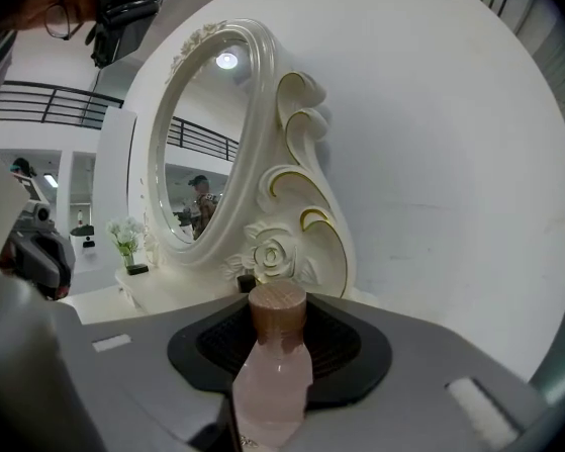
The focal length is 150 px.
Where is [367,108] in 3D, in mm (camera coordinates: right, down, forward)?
(105, -142, 143)

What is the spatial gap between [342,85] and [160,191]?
21.06 inches

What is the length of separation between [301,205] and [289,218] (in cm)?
2.1

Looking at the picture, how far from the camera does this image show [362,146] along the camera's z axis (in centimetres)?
15.2

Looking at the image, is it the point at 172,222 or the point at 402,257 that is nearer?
the point at 402,257

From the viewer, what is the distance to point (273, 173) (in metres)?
0.169

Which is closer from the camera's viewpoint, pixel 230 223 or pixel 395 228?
pixel 395 228

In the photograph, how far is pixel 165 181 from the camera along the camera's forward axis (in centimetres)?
40.1

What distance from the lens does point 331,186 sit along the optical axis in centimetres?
16.7

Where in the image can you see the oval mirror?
(291,158)

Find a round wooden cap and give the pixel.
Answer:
(278, 299)

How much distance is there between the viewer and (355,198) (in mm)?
160

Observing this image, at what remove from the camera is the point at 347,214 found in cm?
16.4

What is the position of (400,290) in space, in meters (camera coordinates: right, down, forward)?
(0.137, 0.077, 0.146)

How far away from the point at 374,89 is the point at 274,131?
0.145 metres

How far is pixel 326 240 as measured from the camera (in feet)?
0.522

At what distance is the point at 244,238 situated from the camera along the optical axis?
0.210m

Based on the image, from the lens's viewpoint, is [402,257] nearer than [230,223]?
Yes

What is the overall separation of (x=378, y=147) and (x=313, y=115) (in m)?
0.082
